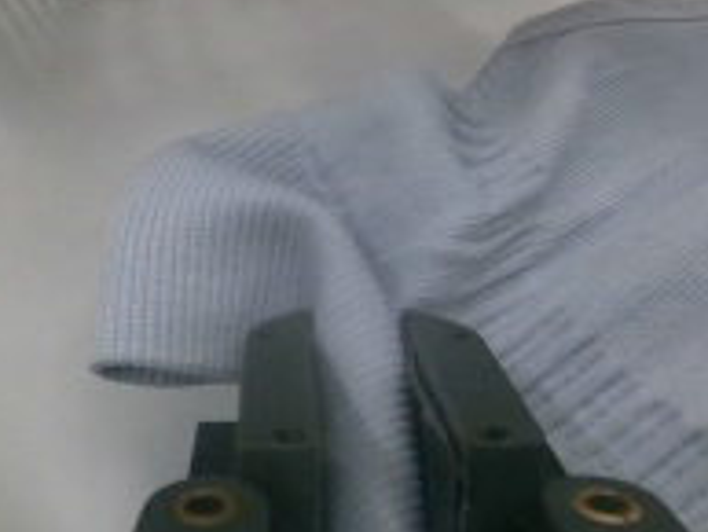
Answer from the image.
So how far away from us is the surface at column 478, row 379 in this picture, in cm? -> about 8.6 cm
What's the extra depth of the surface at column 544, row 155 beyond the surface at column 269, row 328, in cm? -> about 4.3 cm
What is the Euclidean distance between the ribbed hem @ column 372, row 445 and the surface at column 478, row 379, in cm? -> about 1.4 cm
